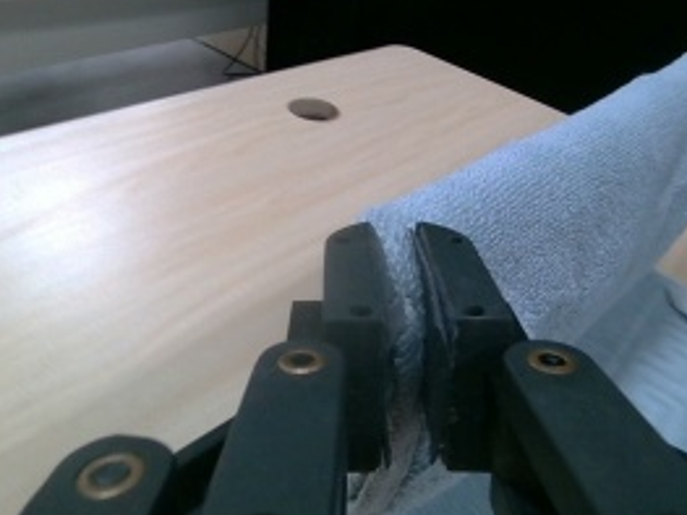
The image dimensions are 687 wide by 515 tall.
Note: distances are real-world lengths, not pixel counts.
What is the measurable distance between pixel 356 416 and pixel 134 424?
8.11 inches

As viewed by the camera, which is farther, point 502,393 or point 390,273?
point 390,273

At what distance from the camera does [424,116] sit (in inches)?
22.39

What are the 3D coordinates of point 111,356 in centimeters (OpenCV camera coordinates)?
(-11.5, 4.9, 28.1)

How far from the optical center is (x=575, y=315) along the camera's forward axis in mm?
170

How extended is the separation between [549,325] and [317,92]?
1.489 ft

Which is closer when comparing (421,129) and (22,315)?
(22,315)

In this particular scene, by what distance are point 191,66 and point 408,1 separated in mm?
1058

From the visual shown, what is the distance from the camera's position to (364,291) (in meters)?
0.09

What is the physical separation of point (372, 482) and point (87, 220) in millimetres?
314

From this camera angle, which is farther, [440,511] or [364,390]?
[440,511]

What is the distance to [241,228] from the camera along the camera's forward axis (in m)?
0.38

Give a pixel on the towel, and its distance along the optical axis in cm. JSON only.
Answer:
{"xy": [594, 197], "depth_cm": 17.4}

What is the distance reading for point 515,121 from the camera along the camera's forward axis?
1.955ft

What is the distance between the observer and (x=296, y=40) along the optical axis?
152.4 cm

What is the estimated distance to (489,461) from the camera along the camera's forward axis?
0.271 ft

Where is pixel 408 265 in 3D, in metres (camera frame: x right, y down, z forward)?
(0.012, 0.001, 0.108)

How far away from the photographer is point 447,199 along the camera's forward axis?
141mm
